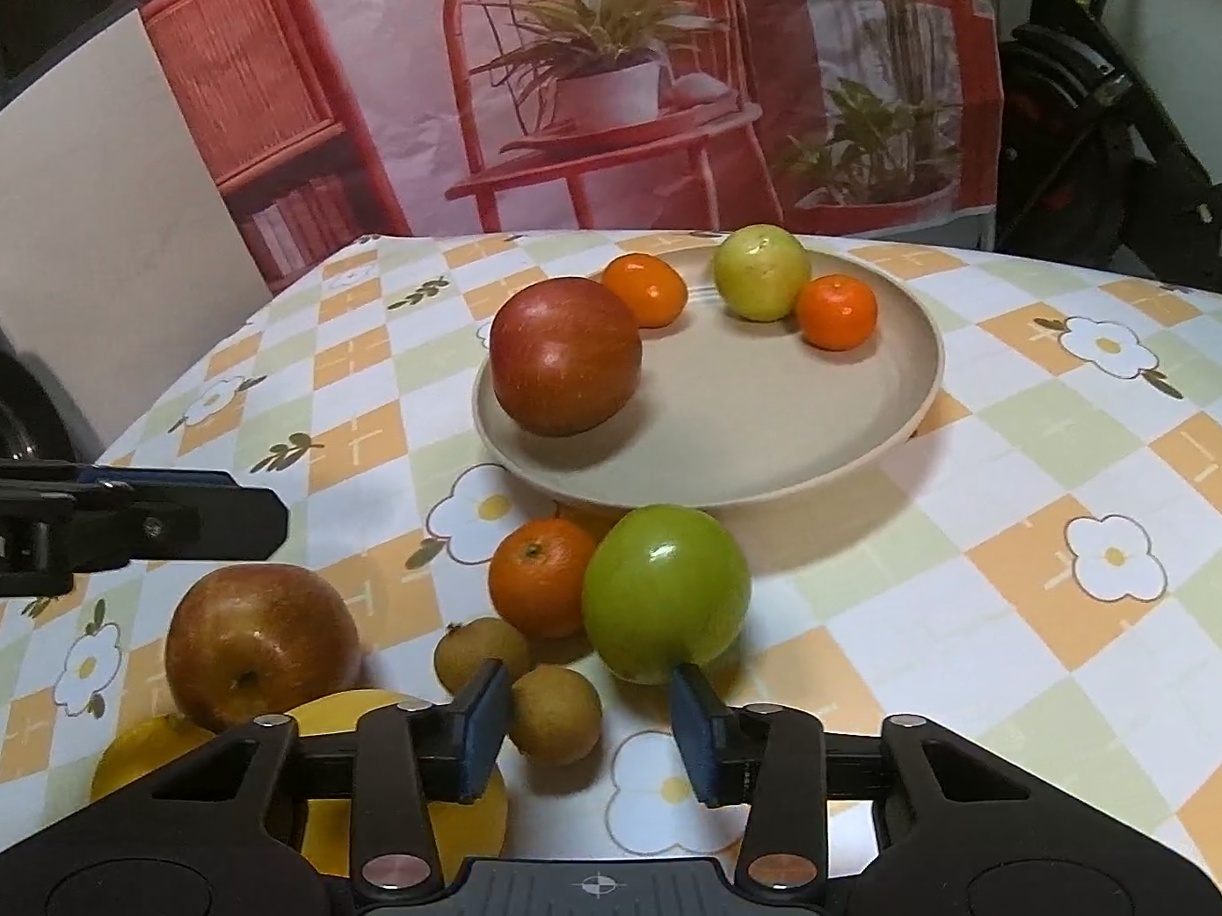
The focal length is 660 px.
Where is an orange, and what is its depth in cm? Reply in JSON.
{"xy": [540, 563], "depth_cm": 19.4}
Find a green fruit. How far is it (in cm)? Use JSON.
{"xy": [666, 587], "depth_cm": 16.3}
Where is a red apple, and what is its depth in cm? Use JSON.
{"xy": [564, 345], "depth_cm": 24.2}
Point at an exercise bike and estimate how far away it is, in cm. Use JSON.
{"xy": [1077, 194], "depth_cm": 82.7}
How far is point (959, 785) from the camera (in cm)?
7.3
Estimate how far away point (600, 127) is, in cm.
76.6
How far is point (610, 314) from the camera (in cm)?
25.0
